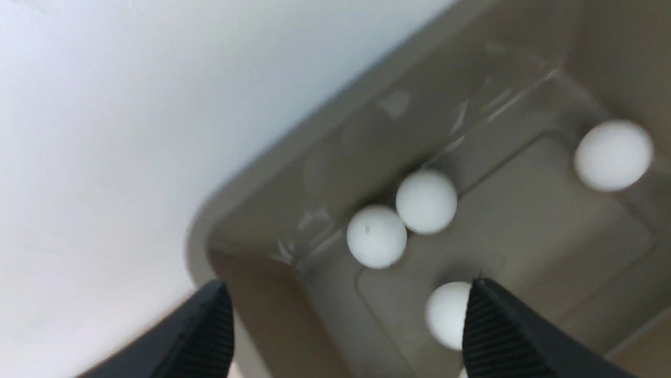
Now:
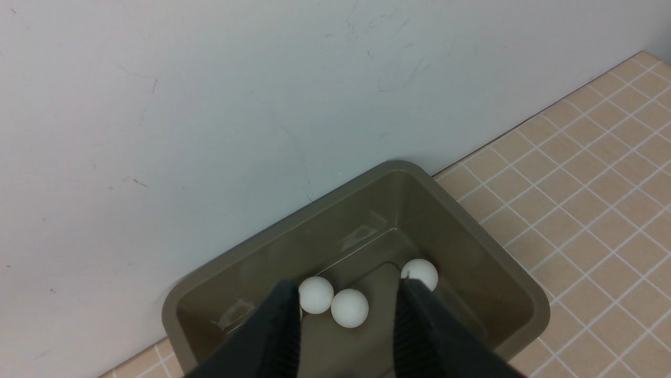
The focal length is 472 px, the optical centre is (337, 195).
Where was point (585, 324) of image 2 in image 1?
out of view
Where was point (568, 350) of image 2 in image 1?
out of view
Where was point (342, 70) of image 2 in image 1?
out of view
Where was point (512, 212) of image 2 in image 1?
out of view
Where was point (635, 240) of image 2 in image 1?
out of view
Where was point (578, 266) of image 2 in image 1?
out of view
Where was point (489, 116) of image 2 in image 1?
out of view
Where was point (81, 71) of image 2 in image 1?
out of view
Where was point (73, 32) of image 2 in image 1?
out of view
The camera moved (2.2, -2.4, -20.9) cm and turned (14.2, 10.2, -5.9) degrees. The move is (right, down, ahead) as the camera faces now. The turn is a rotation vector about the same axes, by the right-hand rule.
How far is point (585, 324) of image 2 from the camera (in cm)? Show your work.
Match in image 1: out of view, so can't triangulate
Depth by eye ≈ 50.6 cm
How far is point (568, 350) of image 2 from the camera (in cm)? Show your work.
Match in image 1: out of view, so can't triangulate
Depth by eye ≈ 49.2 cm
